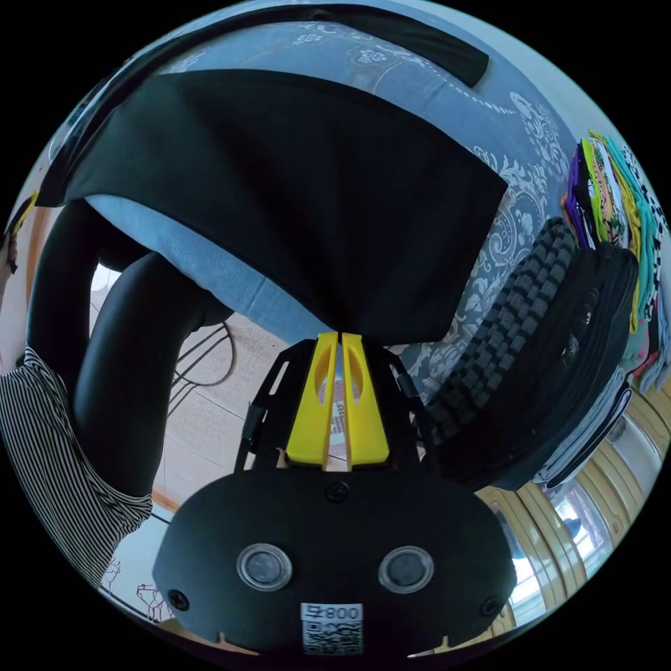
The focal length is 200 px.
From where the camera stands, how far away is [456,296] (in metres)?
0.266

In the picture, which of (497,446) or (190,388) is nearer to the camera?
(497,446)

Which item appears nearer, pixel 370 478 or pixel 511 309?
pixel 370 478

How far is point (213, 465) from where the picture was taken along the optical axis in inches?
51.40

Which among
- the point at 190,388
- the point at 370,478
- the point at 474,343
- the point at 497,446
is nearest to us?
the point at 370,478

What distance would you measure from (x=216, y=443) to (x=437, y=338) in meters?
1.675

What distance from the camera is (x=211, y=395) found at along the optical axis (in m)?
1.153

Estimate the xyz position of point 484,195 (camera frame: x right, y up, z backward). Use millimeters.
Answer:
(238, 237, -212)

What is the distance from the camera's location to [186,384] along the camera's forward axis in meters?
1.108

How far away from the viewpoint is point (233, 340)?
1088 millimetres

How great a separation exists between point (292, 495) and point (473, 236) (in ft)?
1.193

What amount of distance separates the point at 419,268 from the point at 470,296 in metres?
0.113

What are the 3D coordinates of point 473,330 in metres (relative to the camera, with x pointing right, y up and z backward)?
(0.240, 0.019, -0.299)

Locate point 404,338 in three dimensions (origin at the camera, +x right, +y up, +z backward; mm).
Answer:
(97, 4, -276)

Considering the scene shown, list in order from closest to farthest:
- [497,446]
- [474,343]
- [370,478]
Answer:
[370,478]
[497,446]
[474,343]

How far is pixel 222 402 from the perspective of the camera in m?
1.175

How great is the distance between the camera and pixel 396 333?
0.893 feet

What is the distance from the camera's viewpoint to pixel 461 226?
0.233 metres

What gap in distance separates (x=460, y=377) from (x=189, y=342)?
4.496 ft

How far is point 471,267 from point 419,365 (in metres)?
0.183

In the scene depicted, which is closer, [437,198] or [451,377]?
[437,198]

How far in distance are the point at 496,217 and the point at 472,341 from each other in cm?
22.9

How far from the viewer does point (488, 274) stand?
265 millimetres
